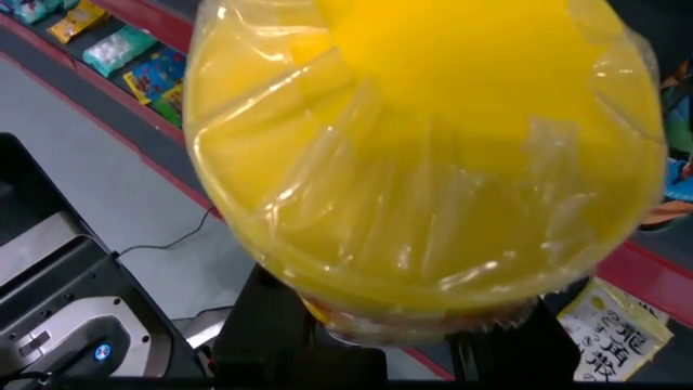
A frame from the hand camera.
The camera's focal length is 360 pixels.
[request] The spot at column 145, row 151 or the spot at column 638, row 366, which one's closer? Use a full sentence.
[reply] When the spot at column 638, row 366 and the spot at column 145, row 151 are compared by distance to the camera, the closer is the spot at column 638, row 366.
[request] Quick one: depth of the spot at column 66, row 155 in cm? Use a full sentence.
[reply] The range from the camera to the spot at column 66, row 155 is 146.3 centimeters.
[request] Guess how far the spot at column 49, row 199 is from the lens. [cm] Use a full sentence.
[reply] The z-distance from the camera to the spot at column 49, row 199 is 44.4 centimeters.
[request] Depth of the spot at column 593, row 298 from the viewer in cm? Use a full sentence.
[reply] Seen from the camera, the spot at column 593, row 298 lies at a depth of 61.5 centimeters.
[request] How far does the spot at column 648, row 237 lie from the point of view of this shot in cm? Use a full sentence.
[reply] The scene depth at the spot at column 648, row 237 is 25.6 centimeters.
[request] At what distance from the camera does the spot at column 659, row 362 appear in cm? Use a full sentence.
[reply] The depth of the spot at column 659, row 362 is 58.8 centimeters.
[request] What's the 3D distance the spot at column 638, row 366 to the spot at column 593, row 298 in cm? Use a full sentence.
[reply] The straight-line distance between the spot at column 638, row 366 and the spot at column 593, row 298 is 11.2 centimeters.
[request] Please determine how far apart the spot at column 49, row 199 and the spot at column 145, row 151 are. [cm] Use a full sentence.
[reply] Taking depth into account, the spot at column 49, row 199 and the spot at column 145, row 151 are 97.0 centimeters apart.
